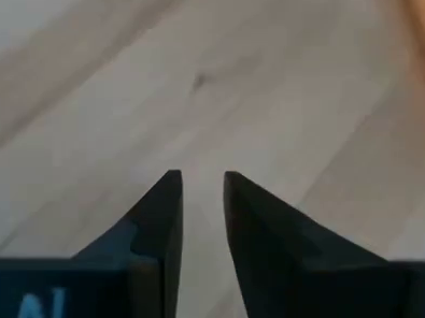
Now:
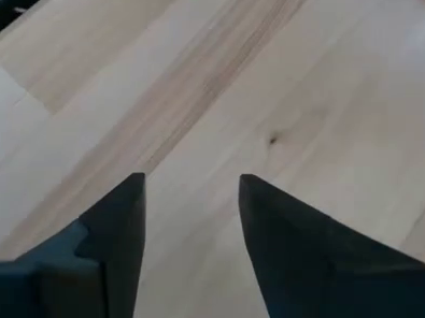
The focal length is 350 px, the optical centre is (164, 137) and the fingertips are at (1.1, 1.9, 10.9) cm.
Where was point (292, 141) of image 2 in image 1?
[216, 88]
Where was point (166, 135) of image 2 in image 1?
[89, 59]
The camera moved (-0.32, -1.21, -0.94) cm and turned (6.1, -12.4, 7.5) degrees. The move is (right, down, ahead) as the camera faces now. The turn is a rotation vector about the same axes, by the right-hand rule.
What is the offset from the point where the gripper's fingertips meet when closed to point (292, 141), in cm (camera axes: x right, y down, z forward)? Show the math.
In image 1: (216, 88)
Lens distortion: small
Corrected for the turn = (216, 88) rotated by (-6.1, 12.4, -7.5) degrees = (291, 112)
Shift in y = 112 - 141 = -29 px
Pixels from centre = 112 - 137 = -25 px
Depth = (focal length × move down - pixels from centre × move ahead) / shift = (350 × (-1.21) - (-25) × (-0.94)) / (-29) = (-423.5 - 23.5) / (-29) = -447 / (-29) = 15.4 cm
Right of the camera = (x - centre x) × depth / focal length = (292 - 164) × 15.4 / 350 = 5.6 cm
Down from the camera = (y - centre y) × depth / focal length = (141 - 137) × 15.4 / 350 = 0.2 cm
Offset = (right, down, depth) - fingertips = (5.6, 0.2, 15.4) - (1.1, 1.9, 10.9) = (4.5, -1.7, 4.5) cm
Between the fingers? no
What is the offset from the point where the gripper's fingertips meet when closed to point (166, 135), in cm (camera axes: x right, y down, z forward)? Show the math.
In image 1: (89, 59)
Lens distortion: small
Corrected for the turn = (89, 59) rotated by (-6.1, 12.4, -7.5) degrees = (160, 104)
Shift in y = 104 - 135 = -31 px
Pixels from centre = 104 - 137 = -33 px
Depth = (focal length × move down - pixels from centre × move ahead) / shift = (350 × (-1.21) - (-33) × (-0.94)) / (-31) = (-423.5 - 31.02) / (-31) = -454.52 / (-31) = 14.7 cm
Right of the camera = (x - centre x) × depth / focal length = (166 - 164) × 14.7 / 350 = 0.1 cm
Down from the camera = (y - centre y) × depth / focal length = (135 - 137) × 14.7 / 350 = -0.1 cm
Offset = (right, down, depth) - fingertips = (0.1, -0.1, 14.7) - (1.1, 1.9, 10.9) = (-1.0, -2.0, 3.8) cm
Between the fingers? no
